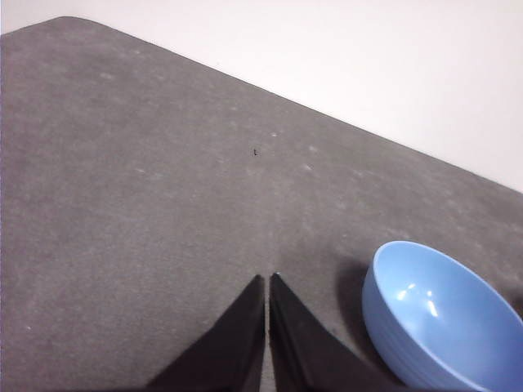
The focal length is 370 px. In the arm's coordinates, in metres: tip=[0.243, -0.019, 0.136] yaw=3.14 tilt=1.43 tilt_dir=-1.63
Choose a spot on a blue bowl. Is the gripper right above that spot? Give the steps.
Blue bowl: at (442, 328)
Where the gripper would land: below the image
Gap right in the image ~ 0.207 m
Gap up in the image ~ 0.136 m
Image right, in the arm's axes = (cos(yaw), sin(yaw)) = (cos(3.14), sin(3.14)) = (-1.000, 0.002)
Image up, in the arm's axes = (-sin(yaw), cos(yaw)) = (-0.002, -1.000)
Move = gap right * image right + gap up * image up = 0.207 * (-1.000, 0.002) + 0.136 * (-0.002, -1.000) = (-0.207, -0.136) m
Goal = tip + move = (0.243, -0.019) + (-0.207, -0.136) = (0.036, -0.155) m
Length of the move = sqrt((-0.207)**2 + (-0.136)**2) = 0.248 m
Lined up (within 0.02 m)? 0.248 >= 0.02, so no
